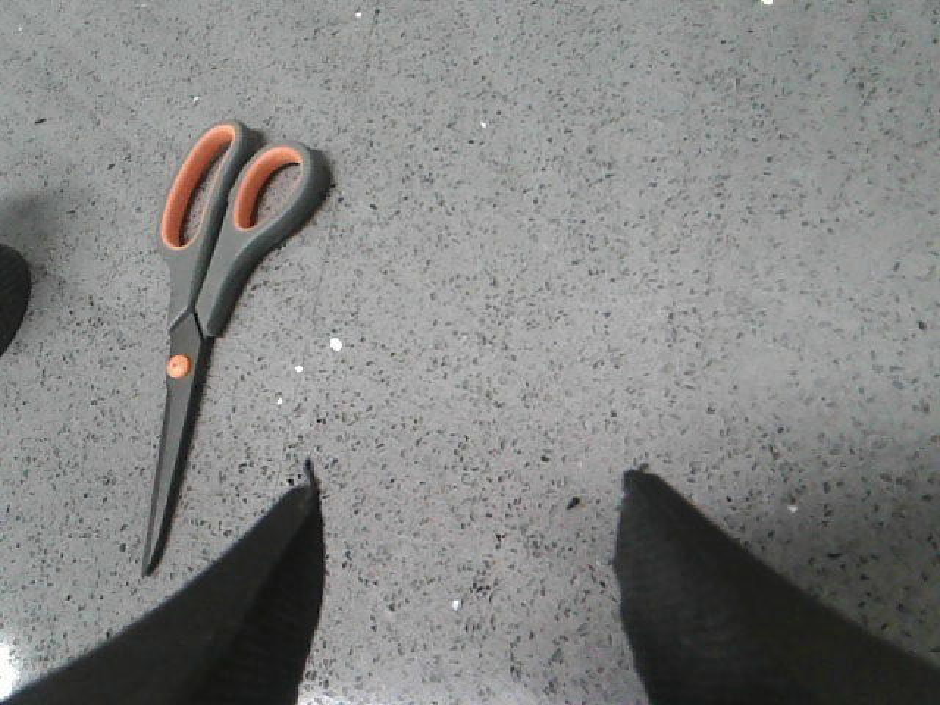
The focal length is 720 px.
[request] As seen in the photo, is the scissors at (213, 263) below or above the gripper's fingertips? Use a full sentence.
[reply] The scissors at (213, 263) appears above the gripper's fingertips in the photo.
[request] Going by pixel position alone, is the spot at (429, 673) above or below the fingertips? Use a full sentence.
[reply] In the photo, the spot at (429, 673) is below the fingertips.
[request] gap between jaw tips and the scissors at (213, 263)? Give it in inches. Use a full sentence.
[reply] The separation between the fingertips and the scissors at (213, 263) measures 9.2 in.
